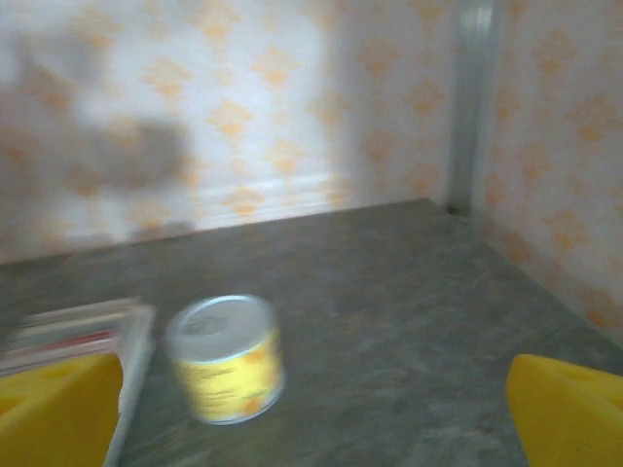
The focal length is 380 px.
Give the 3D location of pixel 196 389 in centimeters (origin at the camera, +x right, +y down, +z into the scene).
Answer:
(-8.4, 11.2, 26.5)

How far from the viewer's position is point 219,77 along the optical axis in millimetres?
505

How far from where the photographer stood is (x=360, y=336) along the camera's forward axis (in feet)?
1.119

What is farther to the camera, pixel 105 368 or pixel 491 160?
pixel 491 160

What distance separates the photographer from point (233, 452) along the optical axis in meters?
0.252

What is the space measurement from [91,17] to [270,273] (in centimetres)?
37.4

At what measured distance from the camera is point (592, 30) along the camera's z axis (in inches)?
14.38

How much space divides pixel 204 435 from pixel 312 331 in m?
0.126

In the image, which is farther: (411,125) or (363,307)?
(411,125)

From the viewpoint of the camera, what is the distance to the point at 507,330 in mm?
335

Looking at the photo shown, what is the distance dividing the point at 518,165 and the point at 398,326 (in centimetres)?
29.9

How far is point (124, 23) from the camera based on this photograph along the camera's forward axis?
46.0cm

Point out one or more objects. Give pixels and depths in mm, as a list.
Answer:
- small yellow tin [226,357]: 252 mm

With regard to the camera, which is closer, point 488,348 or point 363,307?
point 488,348

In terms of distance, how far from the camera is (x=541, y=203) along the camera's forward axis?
1.533 ft

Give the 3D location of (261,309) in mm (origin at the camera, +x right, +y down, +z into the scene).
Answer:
(-41, 60, 286)

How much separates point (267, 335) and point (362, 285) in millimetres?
161

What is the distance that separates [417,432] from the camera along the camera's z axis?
0.256 meters
